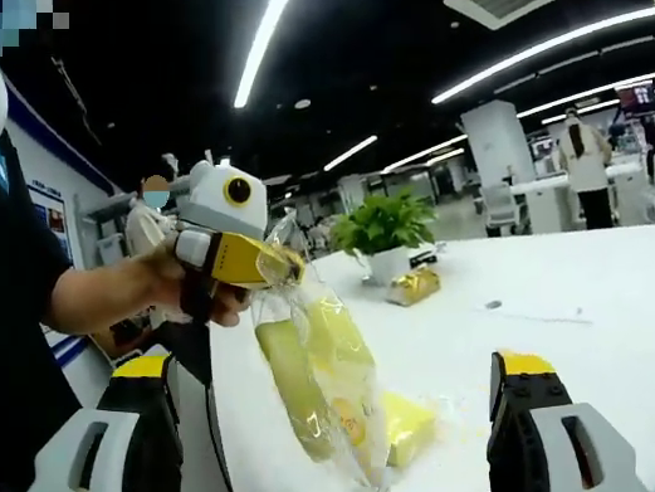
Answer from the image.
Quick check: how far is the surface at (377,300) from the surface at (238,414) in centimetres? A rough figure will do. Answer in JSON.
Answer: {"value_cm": 54}
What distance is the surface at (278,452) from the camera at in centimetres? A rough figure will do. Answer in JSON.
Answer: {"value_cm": 29}
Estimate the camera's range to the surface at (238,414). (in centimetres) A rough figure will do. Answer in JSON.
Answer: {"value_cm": 40}
